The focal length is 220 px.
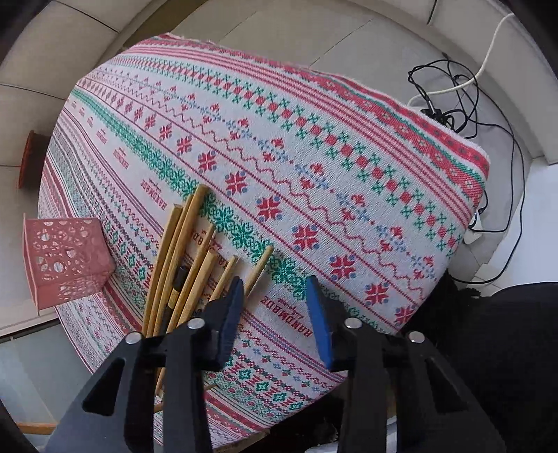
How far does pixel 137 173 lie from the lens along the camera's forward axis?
16.2cm

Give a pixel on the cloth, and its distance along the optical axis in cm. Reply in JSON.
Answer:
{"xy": [314, 146], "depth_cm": 12.1}

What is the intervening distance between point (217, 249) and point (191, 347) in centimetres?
8.7

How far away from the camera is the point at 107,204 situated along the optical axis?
17.7 centimetres

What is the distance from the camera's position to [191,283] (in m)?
0.149

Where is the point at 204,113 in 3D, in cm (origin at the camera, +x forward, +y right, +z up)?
(14.0, -5.4, 8.9)

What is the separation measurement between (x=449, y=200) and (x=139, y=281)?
25.4cm

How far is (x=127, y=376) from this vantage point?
44 millimetres

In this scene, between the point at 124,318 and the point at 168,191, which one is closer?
the point at 168,191

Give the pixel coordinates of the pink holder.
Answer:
[65,258]

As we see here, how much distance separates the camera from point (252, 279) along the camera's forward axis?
133mm

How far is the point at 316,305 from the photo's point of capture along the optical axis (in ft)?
0.311

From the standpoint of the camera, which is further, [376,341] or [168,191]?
[168,191]

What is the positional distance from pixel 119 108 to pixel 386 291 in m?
0.315

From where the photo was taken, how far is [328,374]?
0.129 m

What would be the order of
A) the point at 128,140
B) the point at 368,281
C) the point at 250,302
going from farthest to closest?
the point at 128,140 > the point at 250,302 > the point at 368,281

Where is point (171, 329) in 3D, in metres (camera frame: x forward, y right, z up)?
(0.158, -0.090, -0.086)

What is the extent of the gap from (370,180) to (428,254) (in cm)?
5.9

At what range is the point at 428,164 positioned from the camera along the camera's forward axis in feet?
0.337
